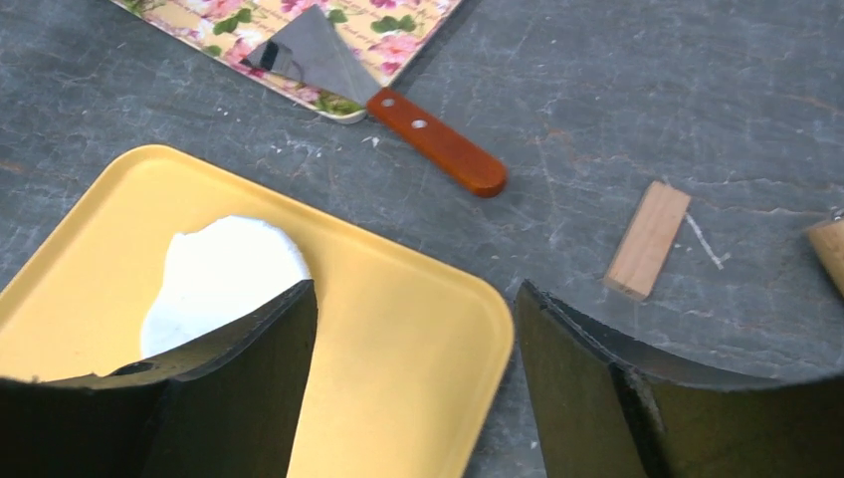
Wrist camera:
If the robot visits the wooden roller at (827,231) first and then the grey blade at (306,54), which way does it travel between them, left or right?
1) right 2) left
2
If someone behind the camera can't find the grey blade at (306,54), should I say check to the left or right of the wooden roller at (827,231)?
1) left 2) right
1
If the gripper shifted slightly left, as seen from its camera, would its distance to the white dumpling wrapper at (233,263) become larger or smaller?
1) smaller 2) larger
1
